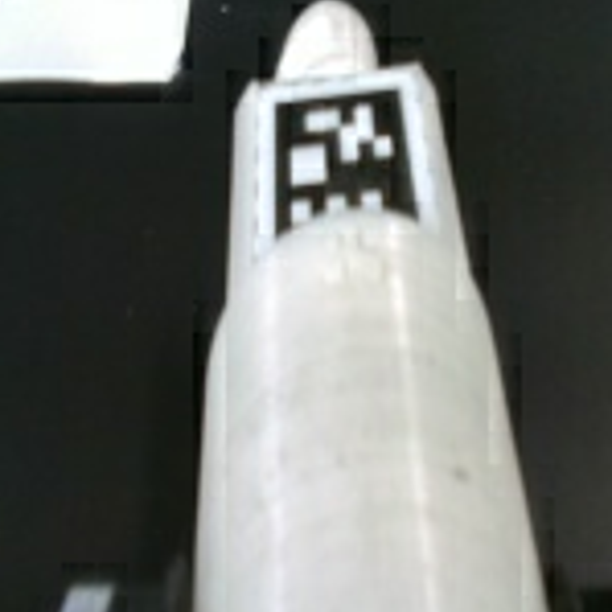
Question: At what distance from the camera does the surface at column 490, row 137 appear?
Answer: roughly 0.141 m

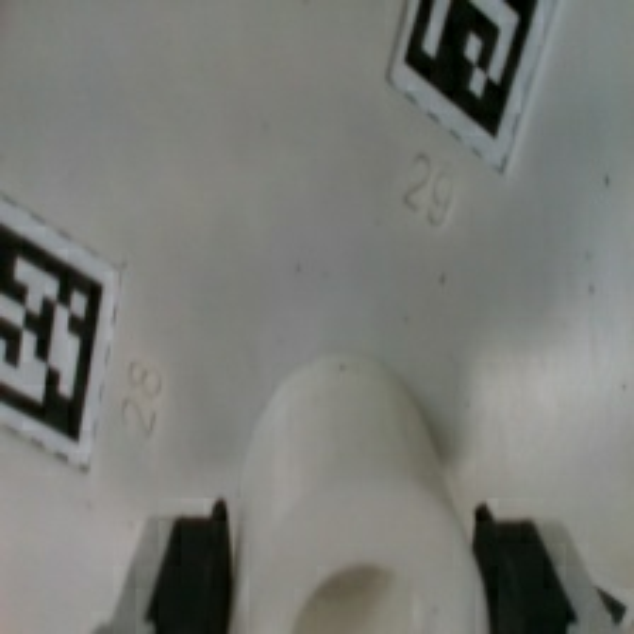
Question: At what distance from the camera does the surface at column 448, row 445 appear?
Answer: roughly 0.098 m

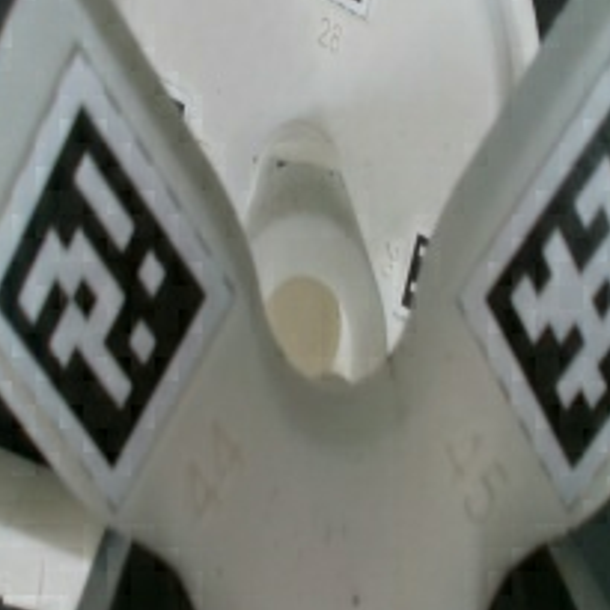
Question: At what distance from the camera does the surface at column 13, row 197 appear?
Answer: roughly 0.056 m

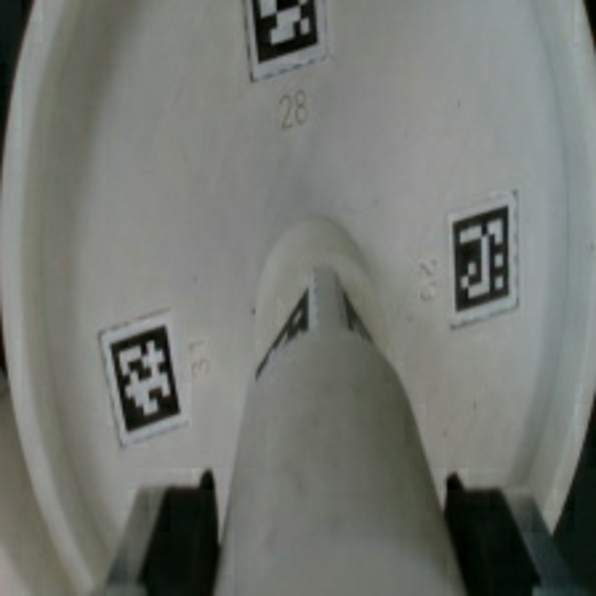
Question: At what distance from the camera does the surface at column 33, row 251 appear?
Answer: roughly 0.134 m

